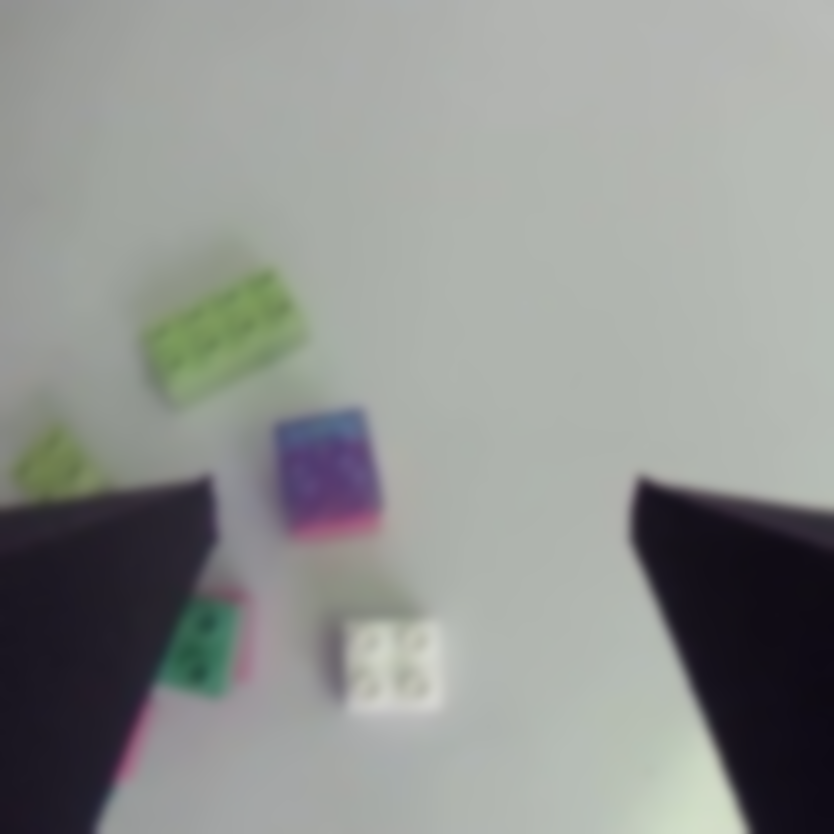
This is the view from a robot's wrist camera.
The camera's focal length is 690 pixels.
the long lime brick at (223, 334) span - 64 millimeters
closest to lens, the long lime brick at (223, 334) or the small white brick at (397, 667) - the small white brick
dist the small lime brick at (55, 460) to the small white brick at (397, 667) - 148 millimeters
